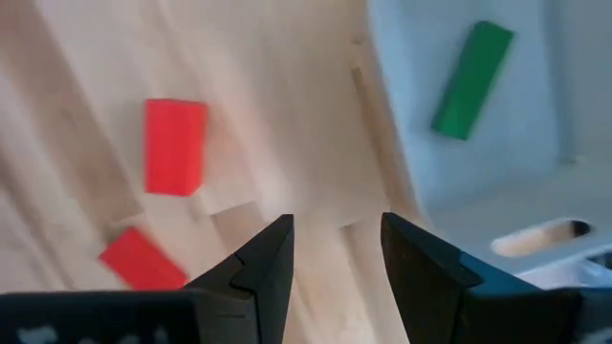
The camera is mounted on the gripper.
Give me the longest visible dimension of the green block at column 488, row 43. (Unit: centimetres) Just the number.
7.6

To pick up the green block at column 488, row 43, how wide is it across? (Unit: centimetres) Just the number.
2.7

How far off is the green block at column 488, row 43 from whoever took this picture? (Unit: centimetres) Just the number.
20.2

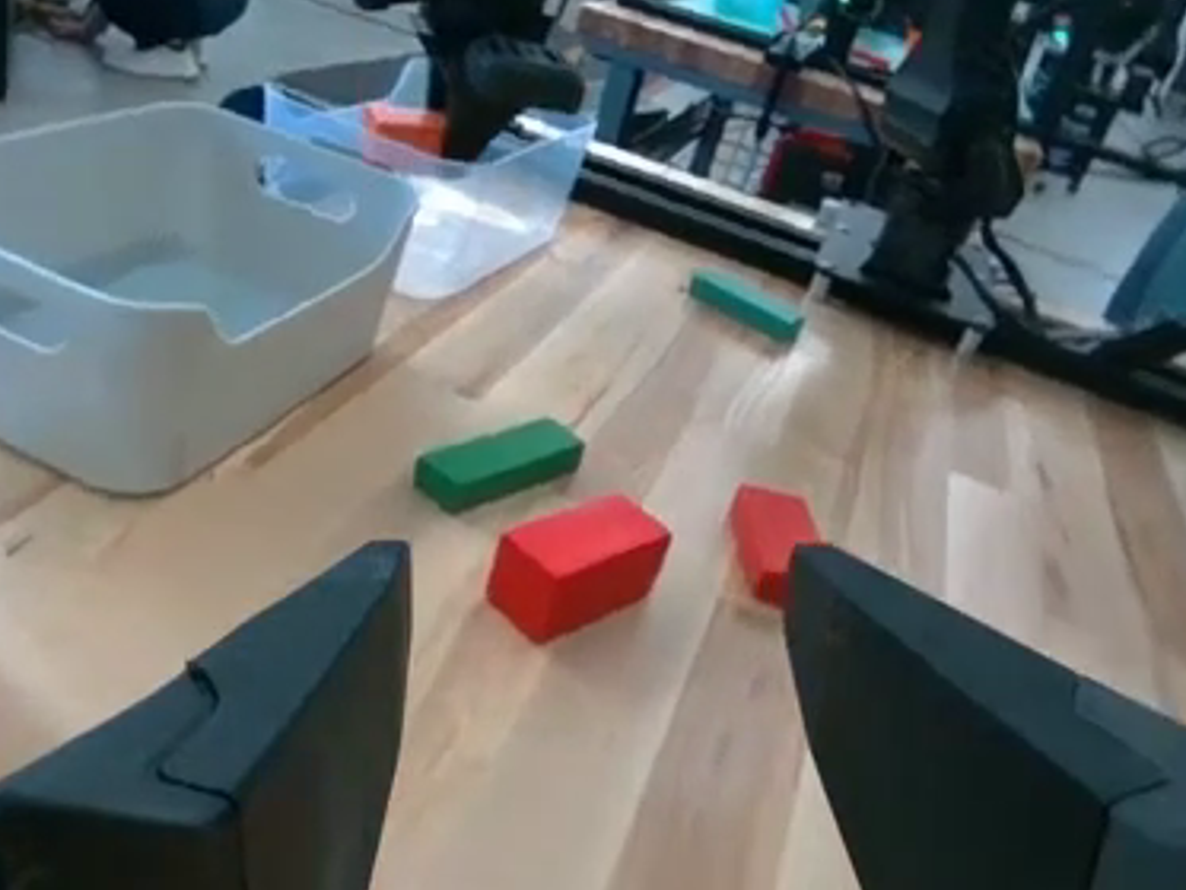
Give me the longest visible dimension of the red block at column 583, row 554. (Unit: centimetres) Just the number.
6.8

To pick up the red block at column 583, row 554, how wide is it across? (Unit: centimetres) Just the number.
3.9

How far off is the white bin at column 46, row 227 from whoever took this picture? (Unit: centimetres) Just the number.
43.9

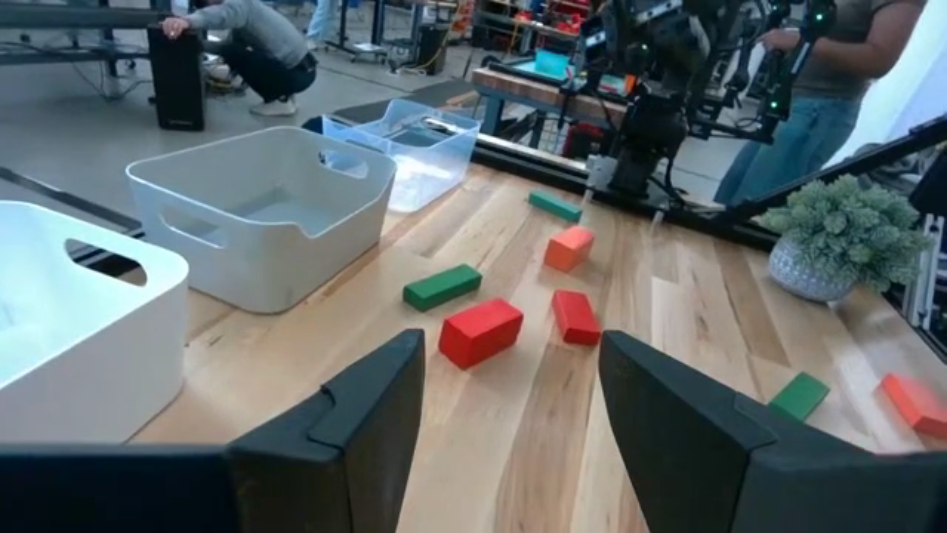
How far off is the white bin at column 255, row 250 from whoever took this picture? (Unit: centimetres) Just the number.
32.3

